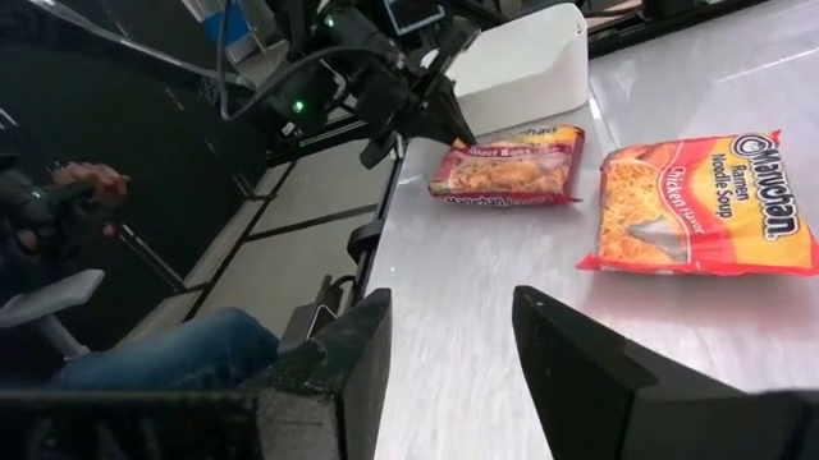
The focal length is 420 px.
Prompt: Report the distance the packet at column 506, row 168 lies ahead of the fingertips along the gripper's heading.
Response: About 26.7 cm.

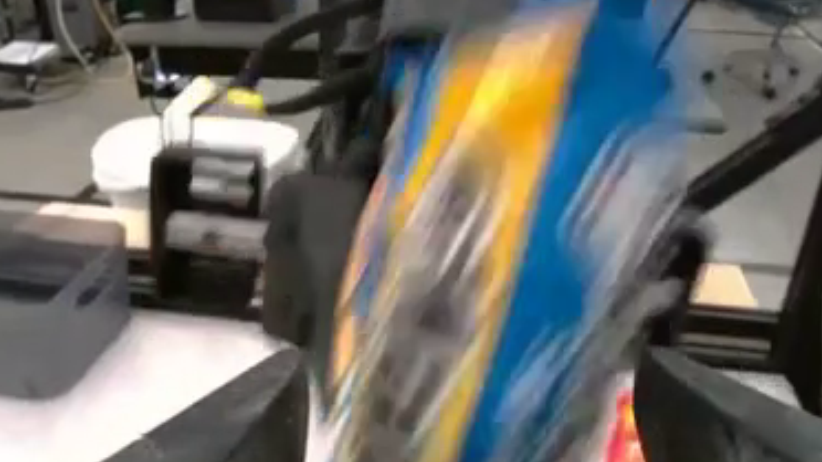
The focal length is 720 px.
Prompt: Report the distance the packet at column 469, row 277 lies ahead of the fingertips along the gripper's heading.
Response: About 0.5 cm.

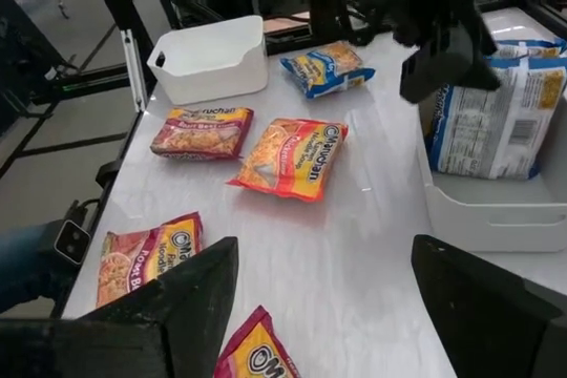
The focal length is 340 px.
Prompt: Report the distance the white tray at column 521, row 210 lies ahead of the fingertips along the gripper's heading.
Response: About 14.4 cm.

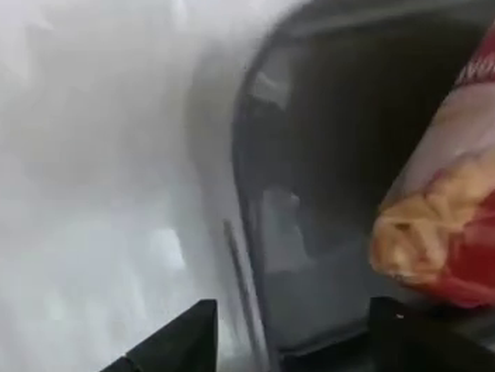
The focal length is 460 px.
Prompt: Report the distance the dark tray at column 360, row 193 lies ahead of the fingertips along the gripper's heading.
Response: About 7.3 cm.

